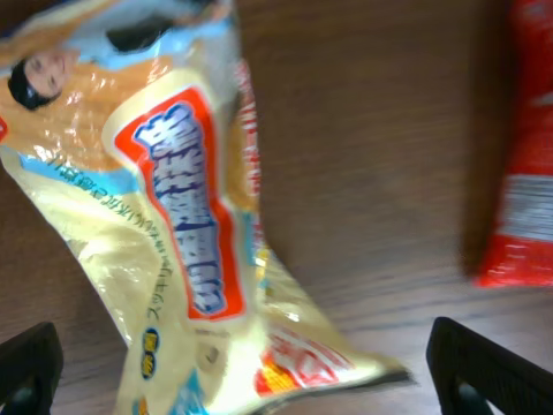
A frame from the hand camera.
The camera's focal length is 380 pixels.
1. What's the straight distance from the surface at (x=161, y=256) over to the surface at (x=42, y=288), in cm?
The surface at (x=42, y=288) lies at a distance from the surface at (x=161, y=256) of about 7.4 cm.
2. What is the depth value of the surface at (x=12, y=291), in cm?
From the look of it, the surface at (x=12, y=291) is 17.7 cm from the camera.
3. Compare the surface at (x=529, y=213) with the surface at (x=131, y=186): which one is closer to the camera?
The surface at (x=529, y=213) and the surface at (x=131, y=186) differ in depth, and the closer of them is the surface at (x=131, y=186).
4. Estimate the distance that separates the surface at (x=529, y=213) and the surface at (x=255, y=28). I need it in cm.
Measured in 3D, the distance from the surface at (x=529, y=213) to the surface at (x=255, y=28) is 16.3 cm.
